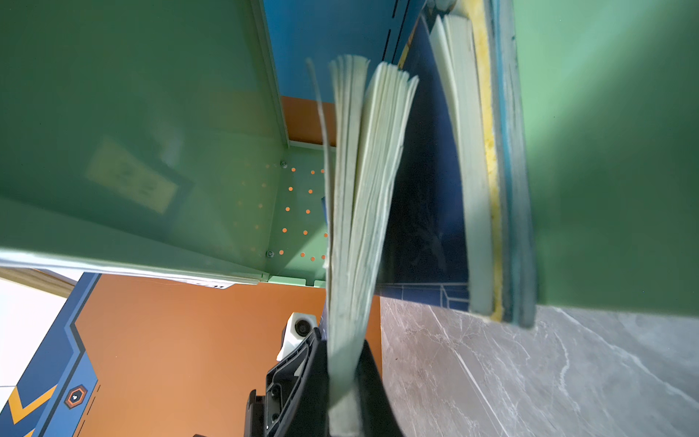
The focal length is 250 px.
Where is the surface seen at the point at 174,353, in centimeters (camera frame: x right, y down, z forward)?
(-49.9, 36.1, 69.8)

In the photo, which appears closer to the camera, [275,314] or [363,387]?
[363,387]

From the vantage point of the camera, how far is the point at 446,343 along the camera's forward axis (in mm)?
380

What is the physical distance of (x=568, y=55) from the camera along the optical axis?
0.079 meters

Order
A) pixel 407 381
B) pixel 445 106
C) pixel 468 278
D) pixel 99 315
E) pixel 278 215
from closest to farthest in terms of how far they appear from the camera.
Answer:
pixel 468 278 → pixel 445 106 → pixel 278 215 → pixel 407 381 → pixel 99 315

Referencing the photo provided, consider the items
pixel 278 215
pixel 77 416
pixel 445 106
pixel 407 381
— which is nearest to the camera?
pixel 445 106

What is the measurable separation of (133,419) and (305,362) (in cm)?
76.2

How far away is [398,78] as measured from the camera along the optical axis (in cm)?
8.8

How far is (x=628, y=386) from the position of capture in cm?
16.5

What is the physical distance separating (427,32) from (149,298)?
0.962 metres

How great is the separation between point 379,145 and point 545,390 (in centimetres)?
26.1

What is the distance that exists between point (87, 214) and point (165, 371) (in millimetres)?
842

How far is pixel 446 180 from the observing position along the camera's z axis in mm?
109

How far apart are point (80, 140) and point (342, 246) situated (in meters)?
0.080

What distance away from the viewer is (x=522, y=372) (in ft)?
0.801

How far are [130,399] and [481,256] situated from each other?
0.930 m

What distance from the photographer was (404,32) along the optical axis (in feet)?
0.848

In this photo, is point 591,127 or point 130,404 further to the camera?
point 130,404

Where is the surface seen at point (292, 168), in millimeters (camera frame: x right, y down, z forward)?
(-88, -72, 375)

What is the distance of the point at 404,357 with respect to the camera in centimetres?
53.9

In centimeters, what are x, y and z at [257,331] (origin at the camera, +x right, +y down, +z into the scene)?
(-28.3, 32.2, 75.7)

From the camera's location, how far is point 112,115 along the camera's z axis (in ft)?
0.249
